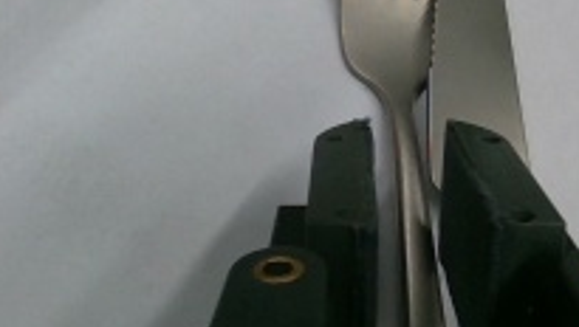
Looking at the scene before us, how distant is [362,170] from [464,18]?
0.067m

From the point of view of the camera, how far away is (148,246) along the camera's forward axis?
116 mm

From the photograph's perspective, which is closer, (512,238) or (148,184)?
(512,238)

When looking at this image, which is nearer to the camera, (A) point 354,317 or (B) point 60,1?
(A) point 354,317

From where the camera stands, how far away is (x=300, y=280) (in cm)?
6.7

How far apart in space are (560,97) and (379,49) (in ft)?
0.141

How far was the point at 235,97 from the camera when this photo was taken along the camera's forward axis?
0.431 ft

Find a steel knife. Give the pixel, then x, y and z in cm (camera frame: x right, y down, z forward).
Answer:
[475,38], at (4.2, -2.8, 13.3)

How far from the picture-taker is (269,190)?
122mm

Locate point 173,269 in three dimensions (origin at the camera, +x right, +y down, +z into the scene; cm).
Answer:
(-2.0, 1.9, 11.4)

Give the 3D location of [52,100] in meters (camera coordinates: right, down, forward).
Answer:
(-0.048, -0.013, 0.130)

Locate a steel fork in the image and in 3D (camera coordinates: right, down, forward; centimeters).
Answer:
(396, 9), at (2.4, -3.5, 13.5)

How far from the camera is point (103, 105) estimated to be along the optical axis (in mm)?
129

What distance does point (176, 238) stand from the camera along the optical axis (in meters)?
0.117

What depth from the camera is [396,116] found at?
11.4 centimetres

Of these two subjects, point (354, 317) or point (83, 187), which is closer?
point (354, 317)

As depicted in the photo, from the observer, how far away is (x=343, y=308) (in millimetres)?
74

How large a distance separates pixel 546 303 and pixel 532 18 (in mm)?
96
